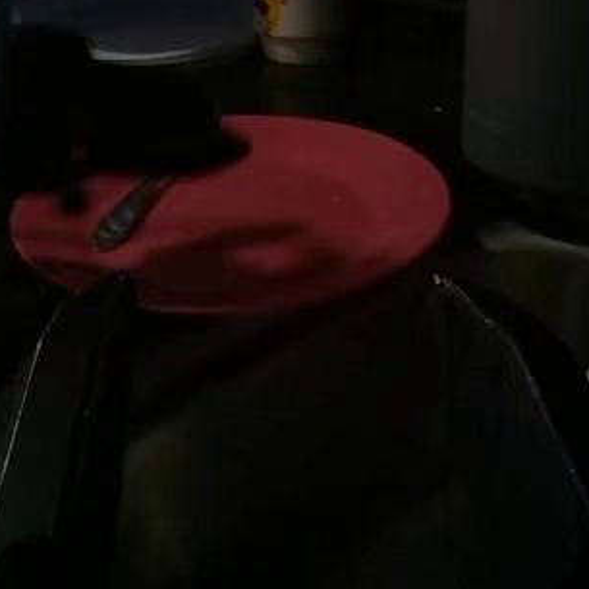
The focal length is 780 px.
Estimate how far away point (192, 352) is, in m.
0.339
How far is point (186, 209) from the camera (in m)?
0.409
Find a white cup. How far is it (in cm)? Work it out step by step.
Position in the image: (306, 4)
Edges: (257, 8), (346, 8)
Size in pixels = 346 - 257 = 89 px
Actual size: about 7.2 cm
Distance = focal length * actual size / size in pixels = 780 * 7.2 / 89 = 63.1 cm
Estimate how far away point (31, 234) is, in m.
0.382
